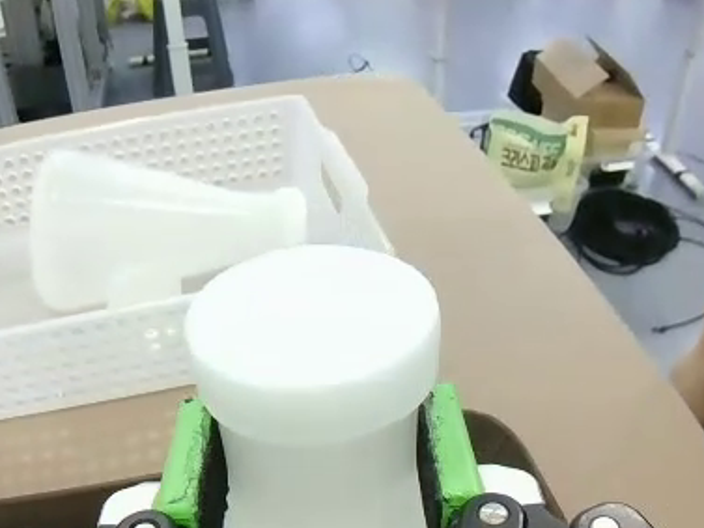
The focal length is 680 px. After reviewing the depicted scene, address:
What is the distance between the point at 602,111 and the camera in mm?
1890

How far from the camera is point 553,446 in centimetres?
34.5

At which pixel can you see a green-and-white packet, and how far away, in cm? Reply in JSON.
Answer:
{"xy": [535, 152], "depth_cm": 175.8}

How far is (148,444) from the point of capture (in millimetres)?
341

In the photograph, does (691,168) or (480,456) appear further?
(691,168)

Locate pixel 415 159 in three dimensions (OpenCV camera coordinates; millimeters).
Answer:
(54, -89, 571)

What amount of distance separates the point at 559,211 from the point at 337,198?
1581 mm

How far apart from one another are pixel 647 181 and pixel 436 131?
1.821 metres

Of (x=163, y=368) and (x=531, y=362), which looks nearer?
(x=163, y=368)

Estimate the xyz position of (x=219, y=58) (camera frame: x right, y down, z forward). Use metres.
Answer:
(-0.514, -0.810, 2.554)

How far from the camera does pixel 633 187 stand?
6.946ft

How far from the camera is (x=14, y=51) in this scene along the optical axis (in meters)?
2.263

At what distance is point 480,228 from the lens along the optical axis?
0.495m

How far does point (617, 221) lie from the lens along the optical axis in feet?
6.374

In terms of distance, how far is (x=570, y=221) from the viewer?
6.253ft

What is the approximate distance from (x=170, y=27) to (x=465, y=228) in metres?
1.812

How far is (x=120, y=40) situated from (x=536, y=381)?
123.88 inches
